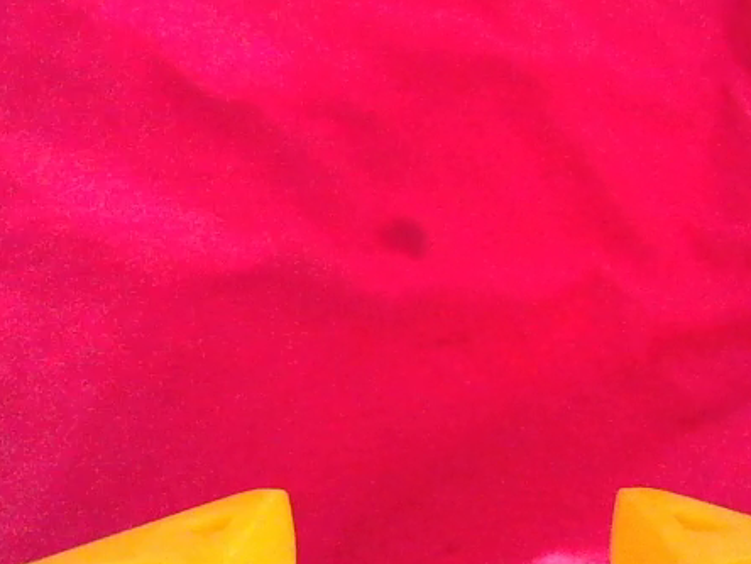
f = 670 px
TCP lateral offset to the t-shirt at x=423, y=204 (inches): 0.3 left
